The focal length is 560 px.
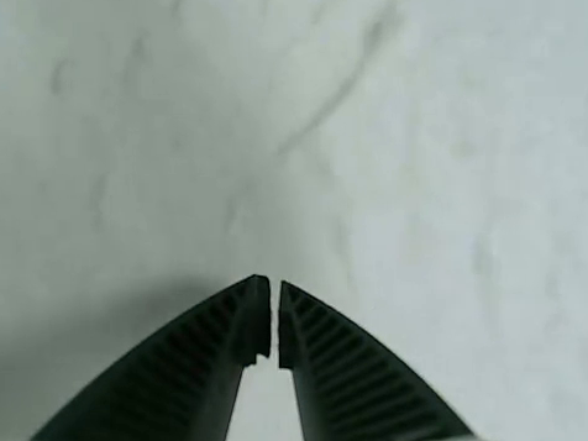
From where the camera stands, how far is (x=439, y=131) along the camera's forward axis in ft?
0.464

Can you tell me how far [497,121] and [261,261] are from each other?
7.0cm

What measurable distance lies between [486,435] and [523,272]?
4.2 cm

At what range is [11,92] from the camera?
0.443ft

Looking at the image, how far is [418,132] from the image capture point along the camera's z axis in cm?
14.1

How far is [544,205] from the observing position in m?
0.142

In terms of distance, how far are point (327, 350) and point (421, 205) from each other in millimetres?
53

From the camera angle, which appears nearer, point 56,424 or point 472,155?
point 56,424

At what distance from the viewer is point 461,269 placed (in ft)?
0.461

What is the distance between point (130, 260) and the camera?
0.445 feet

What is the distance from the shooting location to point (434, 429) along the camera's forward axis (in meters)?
0.084

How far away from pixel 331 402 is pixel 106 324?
6.8 centimetres

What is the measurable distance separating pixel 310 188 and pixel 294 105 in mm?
21

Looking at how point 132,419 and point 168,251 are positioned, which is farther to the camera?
point 168,251

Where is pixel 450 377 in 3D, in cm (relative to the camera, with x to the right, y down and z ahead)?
(3.9, 3.9, 13.9)

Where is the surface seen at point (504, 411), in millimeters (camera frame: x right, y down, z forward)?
(53, 48, 140)

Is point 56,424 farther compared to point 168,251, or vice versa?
point 168,251

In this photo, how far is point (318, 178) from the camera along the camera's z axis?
0.139 metres

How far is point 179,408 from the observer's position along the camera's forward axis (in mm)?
90

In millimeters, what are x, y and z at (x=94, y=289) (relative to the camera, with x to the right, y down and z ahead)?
(-48, 17, 135)

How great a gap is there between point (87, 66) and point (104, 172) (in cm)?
2.6
